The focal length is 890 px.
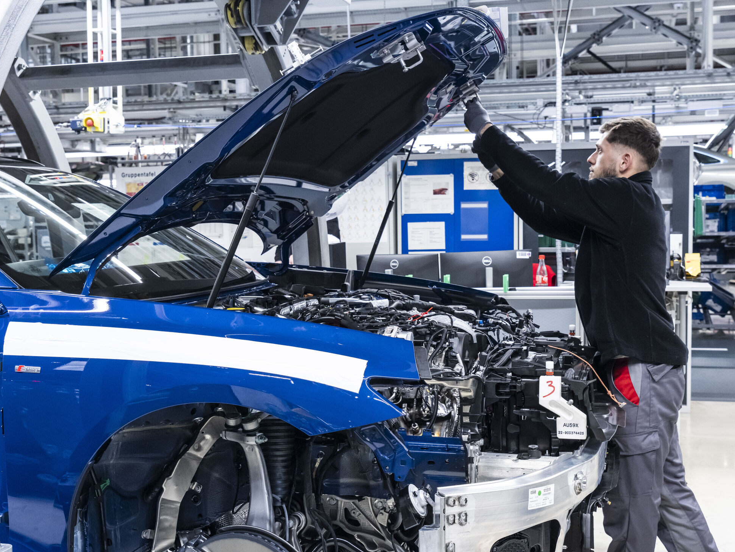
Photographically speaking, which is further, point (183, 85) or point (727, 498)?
point (183, 85)

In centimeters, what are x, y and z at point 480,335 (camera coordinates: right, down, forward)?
(36, 19, 291)

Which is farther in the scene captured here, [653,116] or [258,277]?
[653,116]

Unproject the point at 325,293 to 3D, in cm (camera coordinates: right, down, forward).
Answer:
(-16, 7, 332)

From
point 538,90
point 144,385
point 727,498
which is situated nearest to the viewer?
point 144,385

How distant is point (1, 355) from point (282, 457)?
83 centimetres

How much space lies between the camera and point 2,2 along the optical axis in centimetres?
198

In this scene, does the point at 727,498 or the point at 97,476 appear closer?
the point at 97,476

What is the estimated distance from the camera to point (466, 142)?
15536mm

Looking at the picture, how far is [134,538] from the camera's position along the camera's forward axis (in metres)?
2.56

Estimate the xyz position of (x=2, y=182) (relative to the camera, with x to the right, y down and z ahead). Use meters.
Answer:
(-1.27, -0.33, 3.05)

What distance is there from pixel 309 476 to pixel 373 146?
4.07ft

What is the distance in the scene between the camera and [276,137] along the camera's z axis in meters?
2.53

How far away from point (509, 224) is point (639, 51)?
6.41 meters

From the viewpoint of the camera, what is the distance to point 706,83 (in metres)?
10.1

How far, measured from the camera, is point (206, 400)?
7.28 feet

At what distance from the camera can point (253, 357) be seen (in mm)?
2187

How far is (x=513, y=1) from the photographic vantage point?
8.24 m

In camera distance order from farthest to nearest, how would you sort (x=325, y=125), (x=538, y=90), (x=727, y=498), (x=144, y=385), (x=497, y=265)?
(x=538, y=90) > (x=497, y=265) > (x=727, y=498) > (x=325, y=125) > (x=144, y=385)

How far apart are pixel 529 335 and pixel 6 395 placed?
1.74 meters

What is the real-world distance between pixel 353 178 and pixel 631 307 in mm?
1084

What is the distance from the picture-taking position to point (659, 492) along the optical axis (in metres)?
3.00

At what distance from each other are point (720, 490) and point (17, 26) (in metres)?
4.42
